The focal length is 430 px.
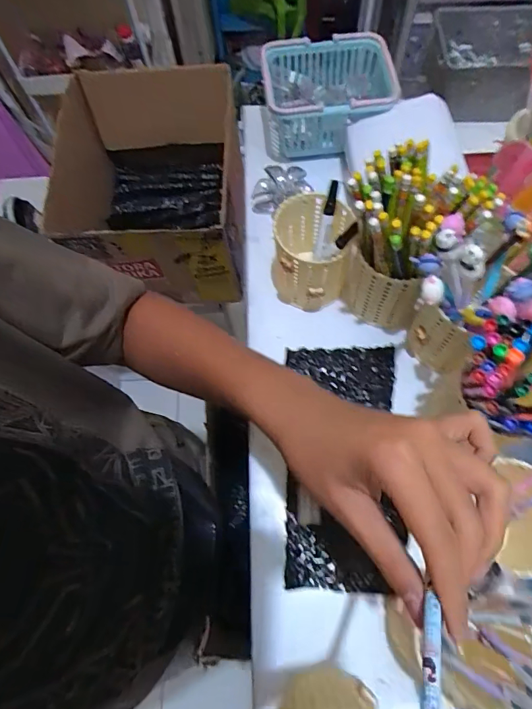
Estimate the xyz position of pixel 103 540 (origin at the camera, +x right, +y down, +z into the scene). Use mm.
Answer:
(-153, 177, 408)

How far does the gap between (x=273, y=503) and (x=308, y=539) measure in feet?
0.155

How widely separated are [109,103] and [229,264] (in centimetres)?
40.4

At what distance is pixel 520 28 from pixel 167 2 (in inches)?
66.35

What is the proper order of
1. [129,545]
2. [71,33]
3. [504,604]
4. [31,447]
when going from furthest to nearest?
[71,33], [129,545], [31,447], [504,604]

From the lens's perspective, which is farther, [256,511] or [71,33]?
[71,33]

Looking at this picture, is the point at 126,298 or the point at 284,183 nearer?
the point at 126,298

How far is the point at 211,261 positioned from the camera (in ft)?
2.642

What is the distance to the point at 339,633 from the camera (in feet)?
1.240

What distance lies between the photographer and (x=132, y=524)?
436 mm

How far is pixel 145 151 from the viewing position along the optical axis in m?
0.961

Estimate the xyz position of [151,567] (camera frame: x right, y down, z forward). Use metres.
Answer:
(-0.117, 0.218, 0.436)

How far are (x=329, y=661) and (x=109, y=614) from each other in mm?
204

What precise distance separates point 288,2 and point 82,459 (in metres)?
1.832

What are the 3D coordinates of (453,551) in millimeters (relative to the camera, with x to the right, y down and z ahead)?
(93, 98, 206)

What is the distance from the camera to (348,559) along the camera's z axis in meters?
0.400

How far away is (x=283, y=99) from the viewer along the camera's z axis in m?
0.582

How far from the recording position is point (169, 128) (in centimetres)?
91.4

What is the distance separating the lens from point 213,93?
0.834 meters

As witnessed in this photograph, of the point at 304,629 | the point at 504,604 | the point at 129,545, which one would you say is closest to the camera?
the point at 504,604

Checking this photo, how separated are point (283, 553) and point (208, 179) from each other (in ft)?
2.788

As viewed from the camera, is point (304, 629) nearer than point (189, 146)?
Yes

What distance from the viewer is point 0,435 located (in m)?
0.305
